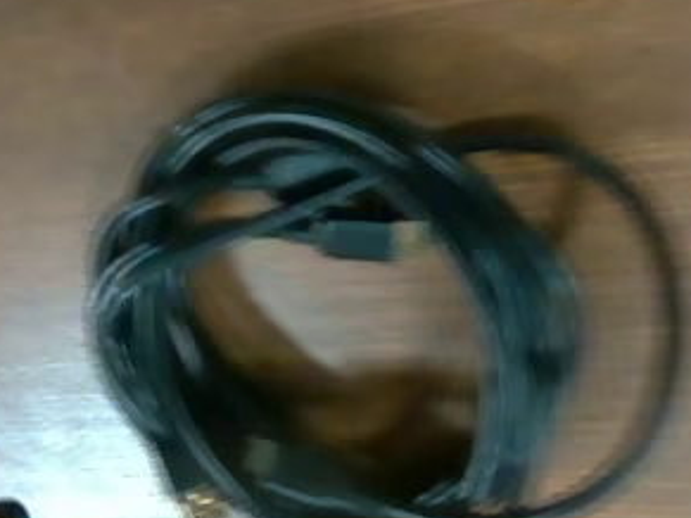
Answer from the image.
So how far away from us is point (217, 436) in this picture in cm? A rough figure will do.
Answer: roughly 23 cm
What's the z-distance of point (17, 243) from the camera in cm? A rough figure will do.
Answer: roughly 26 cm
what is distance of point (409, 272) to the camera
Answer in cm. A rough figure will do.
Answer: roughly 22 cm
Between point (3, 405) and point (141, 67), what's closest to the camera?
Answer: point (141, 67)
Depth of point (124, 43) from the viewer in cm? A rough figure will do.
Answer: roughly 23 cm
From where this photo was taken, how far away is point (269, 127) in cm? A rough figure will do.
Answer: roughly 20 cm
Q: distance between point (217, 436) and point (17, 243) in cm? A rough figure will do.
Answer: roughly 9 cm
